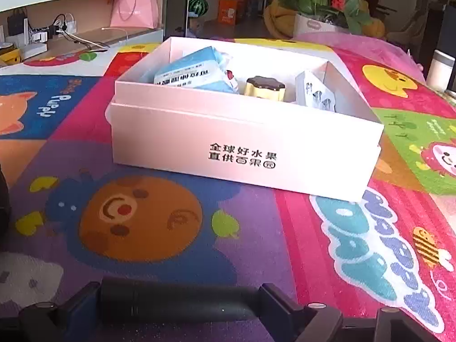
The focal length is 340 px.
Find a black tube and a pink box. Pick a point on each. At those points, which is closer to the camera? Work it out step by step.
Black tube: pixel (126, 300), depth ≈ 12.5 cm
Pink box: pixel (286, 145), depth ≈ 22.4 cm
Depths: 12.5 < 22.4
Answer: black tube
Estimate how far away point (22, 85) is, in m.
0.411
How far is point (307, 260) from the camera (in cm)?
19.2
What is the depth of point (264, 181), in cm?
24.5
